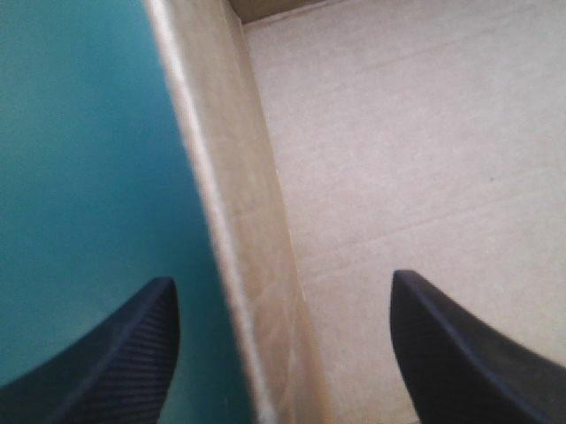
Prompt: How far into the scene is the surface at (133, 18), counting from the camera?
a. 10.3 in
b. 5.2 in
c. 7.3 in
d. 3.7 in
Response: c. 7.3 in

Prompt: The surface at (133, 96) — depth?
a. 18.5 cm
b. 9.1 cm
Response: a. 18.5 cm

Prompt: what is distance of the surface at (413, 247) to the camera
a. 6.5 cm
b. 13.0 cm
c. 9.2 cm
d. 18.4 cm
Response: d. 18.4 cm

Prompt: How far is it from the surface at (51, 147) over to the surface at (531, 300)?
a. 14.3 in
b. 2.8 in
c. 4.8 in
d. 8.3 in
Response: d. 8.3 in

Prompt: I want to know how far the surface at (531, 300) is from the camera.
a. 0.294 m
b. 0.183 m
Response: b. 0.183 m

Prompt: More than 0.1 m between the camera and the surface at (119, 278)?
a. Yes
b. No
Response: a. Yes

